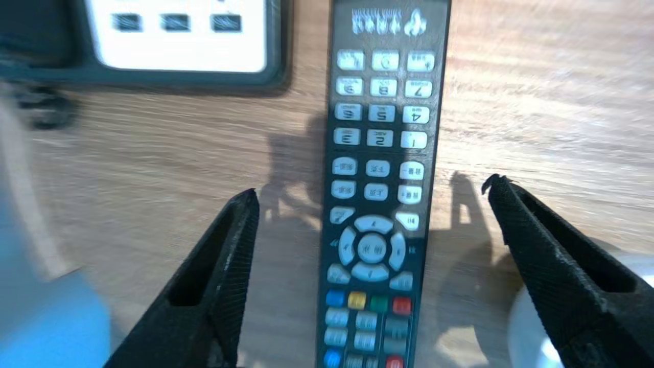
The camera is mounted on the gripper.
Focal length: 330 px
(1) Distance of the spot at pixel 571,185 from the lens (cm)? Digits only.
Solution: 15.6
(2) What depth would a depth sensor at the camera report for the spot at pixel 408,302 (cm)? Digits only.
Solution: 15.9
(3) What distance is the spot at pixel 317,193 from the camera at (cm)? Digits only.
Solution: 17.2
(4) What's the distance from my viewpoint to the spot at pixel 539,147 (cm)? Digits only.
Solution: 15.5
(5) From this vantage point, how far off is the spot at pixel 417,125 (cm)? Digits only.
Solution: 14.7
